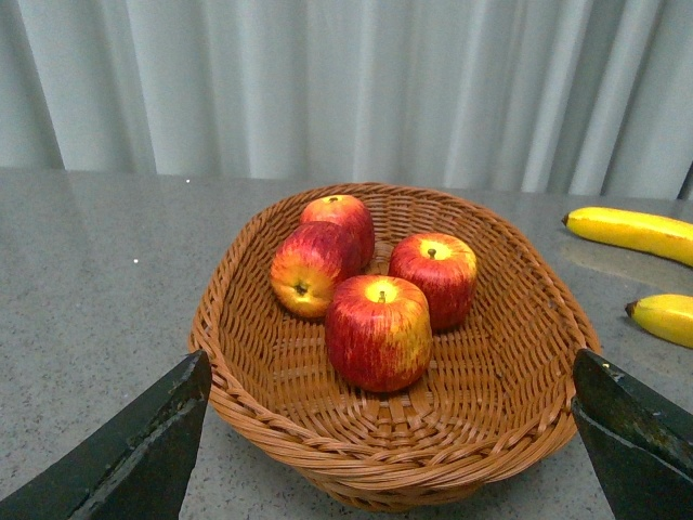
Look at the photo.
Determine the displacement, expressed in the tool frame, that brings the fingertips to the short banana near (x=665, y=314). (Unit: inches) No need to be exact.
10 in to the right / 5 in down / 8 in forward

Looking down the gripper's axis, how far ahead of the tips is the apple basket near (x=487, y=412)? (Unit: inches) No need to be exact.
around 4 in

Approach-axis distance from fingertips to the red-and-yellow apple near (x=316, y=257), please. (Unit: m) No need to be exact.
around 0.19 m

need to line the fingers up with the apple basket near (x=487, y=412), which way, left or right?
right

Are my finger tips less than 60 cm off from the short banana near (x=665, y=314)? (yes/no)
yes

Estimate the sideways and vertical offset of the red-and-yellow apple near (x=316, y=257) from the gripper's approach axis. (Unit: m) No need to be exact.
0.03 m to the left / 0.08 m down

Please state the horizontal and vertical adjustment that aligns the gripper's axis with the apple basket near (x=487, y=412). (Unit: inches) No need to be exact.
3 in to the right / 6 in down

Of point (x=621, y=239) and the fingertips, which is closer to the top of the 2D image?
point (x=621, y=239)

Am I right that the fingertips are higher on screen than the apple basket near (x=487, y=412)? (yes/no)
yes

